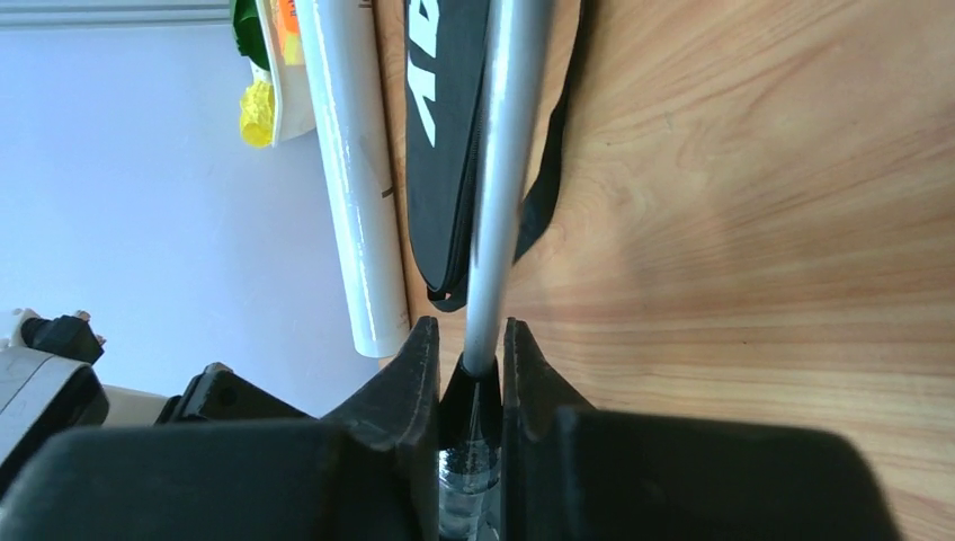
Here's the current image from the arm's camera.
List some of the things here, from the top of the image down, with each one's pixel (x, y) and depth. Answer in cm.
- white cylindrical tube: [338, 40]; 39.8 cm
- green object: [256, 51]; 57.0 cm
- yellow crumpled object: [257, 104]; 74.2 cm
- white container: [294, 116]; 65.6 cm

